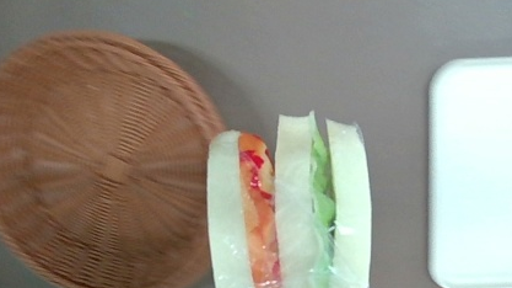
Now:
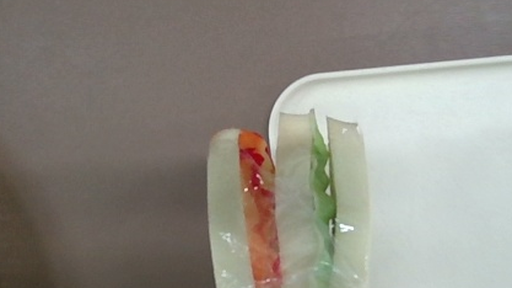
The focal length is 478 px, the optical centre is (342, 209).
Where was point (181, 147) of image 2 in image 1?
[372, 94]
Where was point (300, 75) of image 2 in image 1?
[449, 56]
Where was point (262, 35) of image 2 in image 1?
[429, 31]
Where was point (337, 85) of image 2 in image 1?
[470, 63]
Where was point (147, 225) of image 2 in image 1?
hidden
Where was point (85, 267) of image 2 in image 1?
hidden
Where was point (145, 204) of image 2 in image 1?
hidden
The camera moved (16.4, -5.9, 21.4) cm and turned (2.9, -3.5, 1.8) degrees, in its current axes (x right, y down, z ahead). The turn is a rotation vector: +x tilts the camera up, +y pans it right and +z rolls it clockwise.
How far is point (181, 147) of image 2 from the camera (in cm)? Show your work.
Same point in image 1: (372, 94)
Lens distortion: small
Corrected for the turn = (372, 94) rotated by (-2.9, 3.5, -1.8) degrees = (398, 117)
Parallax in x = 398 - 181 = 217 px
Pixels from centre = 398 - 342 = 56 px
Depth = (focal length * move right - pixels from centre * move ahead) / parallax = (478 * 16.4 - 56 * 21.4) / 217 = (7839.2 - 1198.4) / 217 = 6640.8 / 217 = 30.6 cm
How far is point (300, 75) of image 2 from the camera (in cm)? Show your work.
Same point in image 1: (449, 56)
Lens distortion: small
Corrected for the turn = (449, 56) rotated by (-2.9, 3.5, -1.8) degrees = (474, 76)
Parallax in x = 474 - 300 = 174 px
Pixels from centre = 474 - 342 = 132 px
Depth = (focal length * move right - pixels from centre * move ahead) / parallax = (478 * 16.4 - 132 * 21.4) / 174 = (7839.2 - 2824.8) / 174 = 5014.4 / 174 = 28.8 cm
